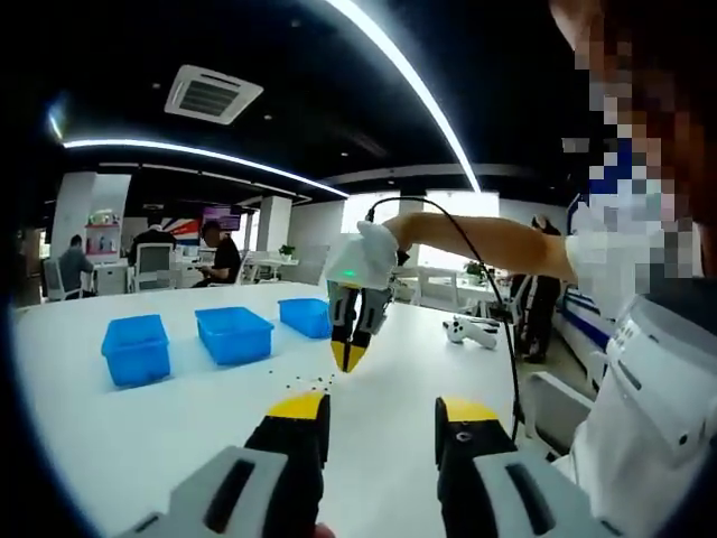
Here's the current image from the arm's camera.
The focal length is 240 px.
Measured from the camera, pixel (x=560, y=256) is 11 in away.
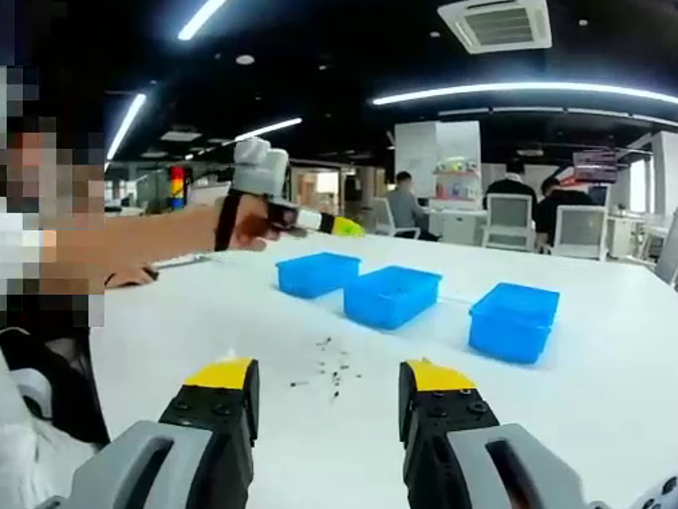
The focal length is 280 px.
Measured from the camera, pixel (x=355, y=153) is 178 in away.
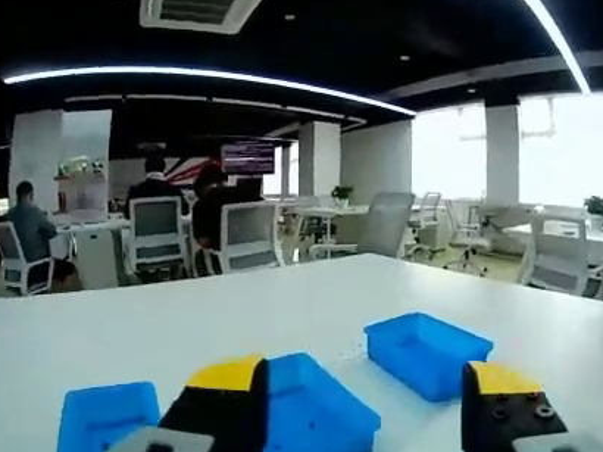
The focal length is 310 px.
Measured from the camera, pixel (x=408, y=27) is 99 in away.
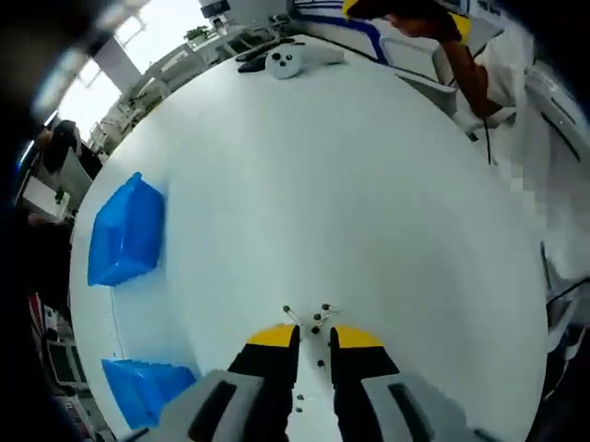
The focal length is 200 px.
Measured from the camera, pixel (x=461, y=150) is 6 in away.
